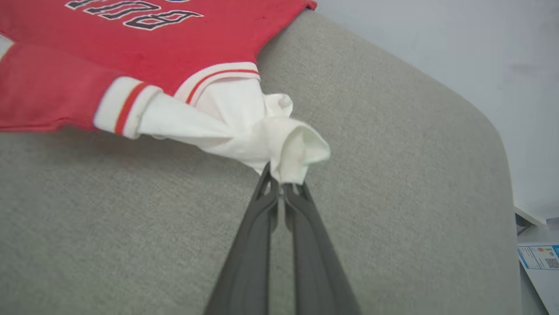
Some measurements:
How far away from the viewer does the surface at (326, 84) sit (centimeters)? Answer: Roughly 23.6 centimetres
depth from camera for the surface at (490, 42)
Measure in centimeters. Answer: Roughly 38.0 centimetres
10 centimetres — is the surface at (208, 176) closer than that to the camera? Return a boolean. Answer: False
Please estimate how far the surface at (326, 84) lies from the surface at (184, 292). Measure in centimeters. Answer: Roughly 22.6 centimetres
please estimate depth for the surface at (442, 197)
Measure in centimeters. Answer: Roughly 21.5 centimetres
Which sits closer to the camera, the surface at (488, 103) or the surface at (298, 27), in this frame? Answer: The surface at (298, 27)
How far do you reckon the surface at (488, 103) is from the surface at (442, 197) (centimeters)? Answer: Roughly 41.9 centimetres
